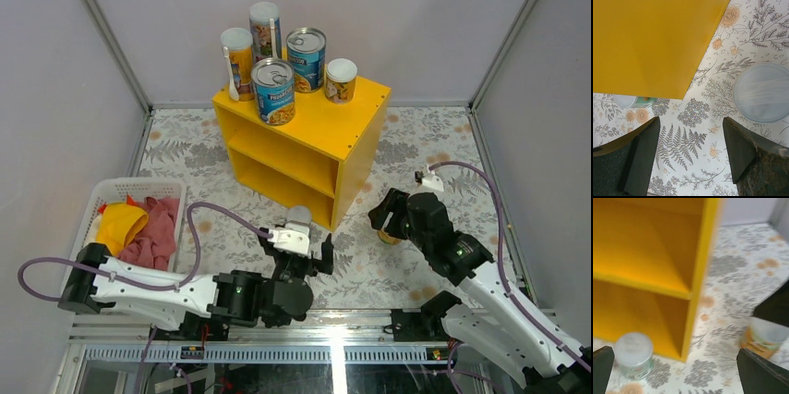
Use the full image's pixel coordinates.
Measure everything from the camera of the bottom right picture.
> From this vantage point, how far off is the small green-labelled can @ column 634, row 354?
roughly 36.8 cm
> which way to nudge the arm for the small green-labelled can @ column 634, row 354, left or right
left
